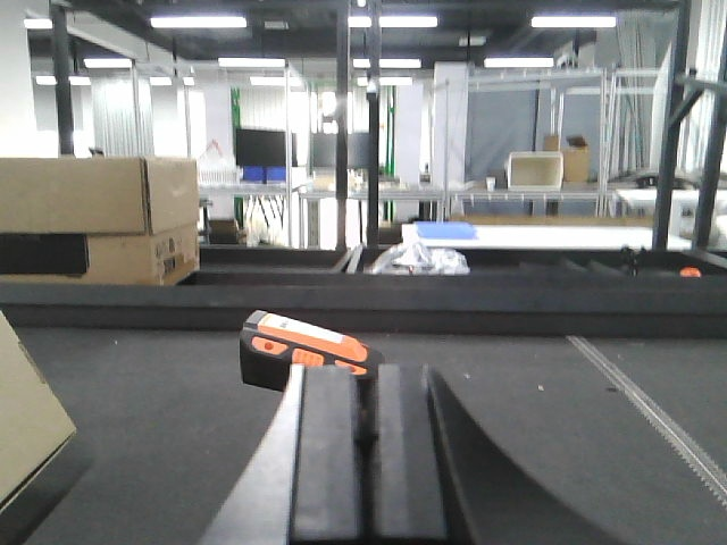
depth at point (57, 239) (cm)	100.3
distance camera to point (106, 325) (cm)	99.5
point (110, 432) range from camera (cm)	63.3
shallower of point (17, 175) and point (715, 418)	point (715, 418)
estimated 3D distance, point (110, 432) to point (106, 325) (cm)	40.7
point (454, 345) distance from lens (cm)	90.4
